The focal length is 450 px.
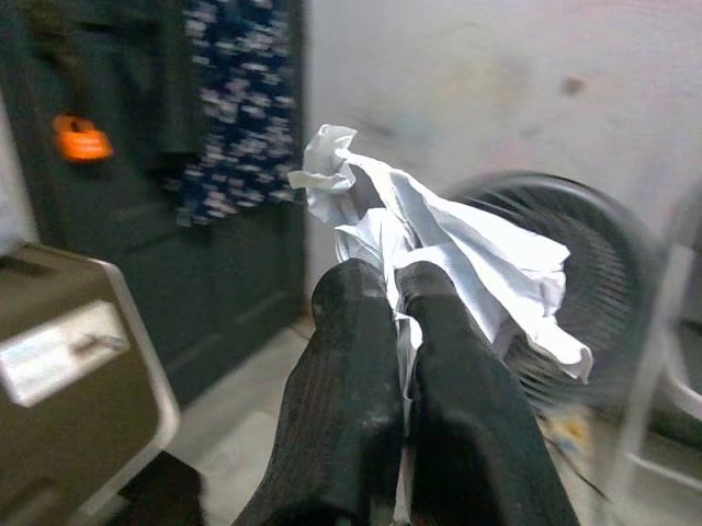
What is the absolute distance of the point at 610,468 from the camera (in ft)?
3.432

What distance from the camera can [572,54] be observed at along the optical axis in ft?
3.328

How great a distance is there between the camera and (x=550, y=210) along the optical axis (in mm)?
456

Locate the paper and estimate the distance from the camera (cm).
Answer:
[439, 250], 11.5 cm

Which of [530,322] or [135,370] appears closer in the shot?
[530,322]

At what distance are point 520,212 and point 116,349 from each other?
0.429 m

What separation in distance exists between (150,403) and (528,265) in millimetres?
462

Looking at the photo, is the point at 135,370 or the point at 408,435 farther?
the point at 135,370

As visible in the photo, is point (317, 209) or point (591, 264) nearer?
point (317, 209)

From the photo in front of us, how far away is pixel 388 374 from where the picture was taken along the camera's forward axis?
6.1cm

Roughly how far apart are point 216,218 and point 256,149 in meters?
0.223

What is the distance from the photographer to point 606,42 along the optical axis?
3.203ft

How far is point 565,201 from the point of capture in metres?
0.450

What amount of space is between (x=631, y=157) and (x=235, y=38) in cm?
94.6

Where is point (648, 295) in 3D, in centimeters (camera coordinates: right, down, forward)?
(29.4, 3.7, 43.8)

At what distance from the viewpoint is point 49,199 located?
792 mm

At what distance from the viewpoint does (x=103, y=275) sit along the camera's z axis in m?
0.433

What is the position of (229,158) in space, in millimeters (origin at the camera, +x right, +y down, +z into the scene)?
(-292, -240, 1068)
